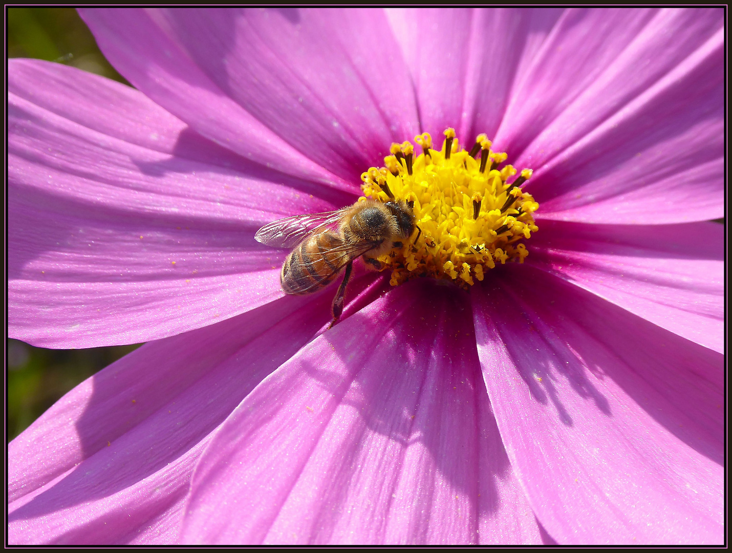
how big is the pink petal at (146, 428) lengthwise
(Unit: inches) Leave out the unit. 1.5
Guess how far the pink petal at (146, 428) is from the lens. (Unit: inches) Leave out the unit. 2.8
